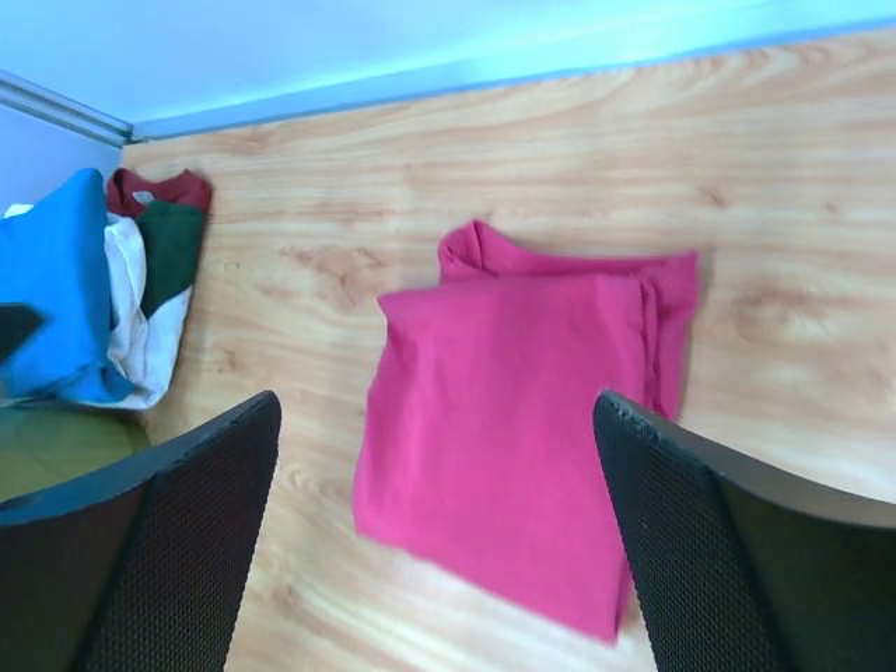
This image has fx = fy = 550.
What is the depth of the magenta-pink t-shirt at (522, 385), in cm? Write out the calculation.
Real size ~ 21.2 cm
Edge pixels: (485, 588), (547, 255)
Size in the image = sqrt((547 - 485)**2 + (588 - 255)**2) = 339 px
Distance = focal length * real size / size in the image = 550 * 21.2 / 339 = 34.4 cm
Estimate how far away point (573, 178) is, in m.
0.36
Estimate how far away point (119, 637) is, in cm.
7.6
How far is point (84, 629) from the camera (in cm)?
6.9
